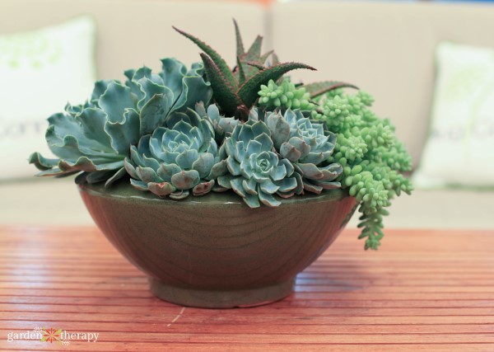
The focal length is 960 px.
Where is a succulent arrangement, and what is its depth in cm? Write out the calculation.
Position in the image: (233, 134)
Edge pixels: (48, 118), (407, 154)
Size in pixels = sqrt((407 - 48)^2 + (154 - 118)^2) = 361 px
Actual size ≈ 35.6 cm
Distance from the camera = focal length * actual size / size in pixels = 960 * 35.6 / 361 = 94.7 cm
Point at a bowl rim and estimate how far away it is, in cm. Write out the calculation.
Position in the image: (191, 200)
Edge pixels: (80, 190), (349, 195)
Size in pixels = sqrt((349 - 80)^2 + (195 - 190)^2) = 269 px
Actual size ≈ 26.0 cm
Distance from the camera = focal length * actual size / size in pixels = 960 * 26.0 / 269 = 92.8 cm
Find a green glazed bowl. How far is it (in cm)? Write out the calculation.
Position in the image: (217, 241)
Edge pixels: (99, 227), (326, 246)
Size in pixels = sqrt((326 - 99)^2 + (246 - 227)^2) = 228 px
Actual size ≈ 22.3 cm
Distance from the camera = focal length * actual size / size in pixels = 960 * 22.3 / 228 = 93.9 cm
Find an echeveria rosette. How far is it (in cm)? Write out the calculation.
Position in the image: (118, 121)
Edge pixels: (38, 174), (201, 67)
Size in pixels = sqrt((201 - 38)^2 + (174 - 67)^2) = 195 px
Actual size ≈ 19.4 cm
Distance from the camera = focal length * actual size / size in pixels = 960 * 19.4 / 195 = 95.5 cm
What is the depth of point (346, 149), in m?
0.944
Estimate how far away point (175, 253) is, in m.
0.935
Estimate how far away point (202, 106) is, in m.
0.957
